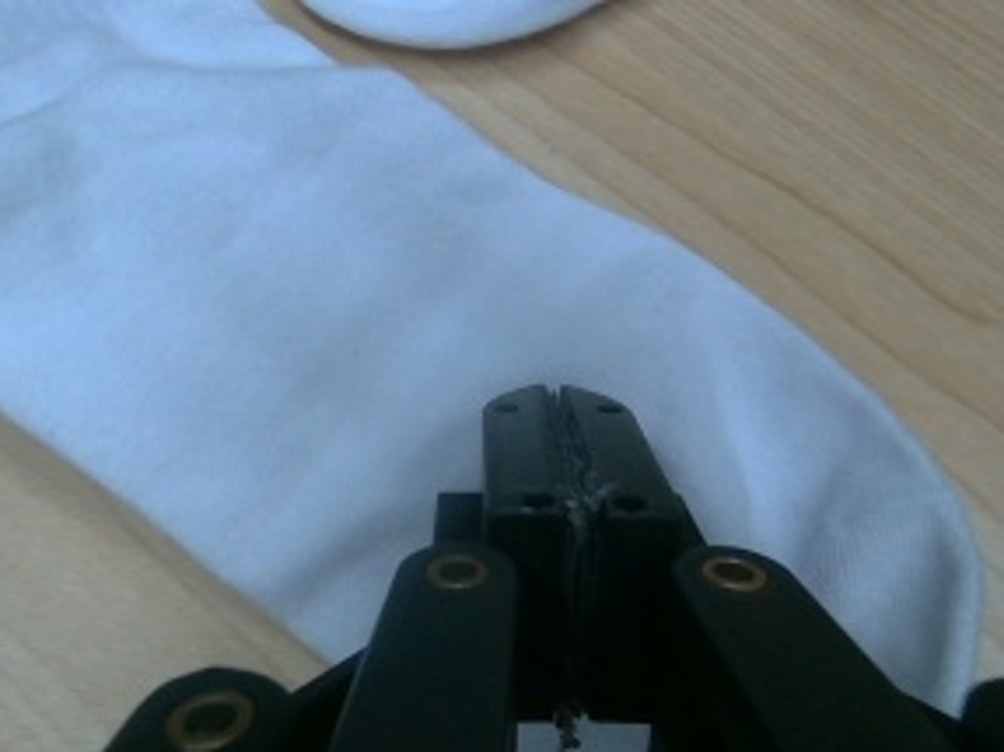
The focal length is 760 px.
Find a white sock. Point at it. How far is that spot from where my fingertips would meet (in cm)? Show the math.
Where the fingertips would meet: at (534, 463), depth: about 11.2 cm
White sock: at (173, 229), depth: about 12.0 cm
Forward = object depth - fingertip depth = 12.0 - 11.2 = 0.8 cm
Right of the fingertips: about -5.6 cm
Down from the fingertips: about -3.7 cm
Straight-line distance = sqrt(forward^2 + right^2 + down^2) = sqrt(0.8^2 + (-5.6)^2 + (-3.7)^2) = 6.8 cm
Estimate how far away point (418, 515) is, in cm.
9.4
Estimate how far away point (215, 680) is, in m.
0.06
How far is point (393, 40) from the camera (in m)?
0.14
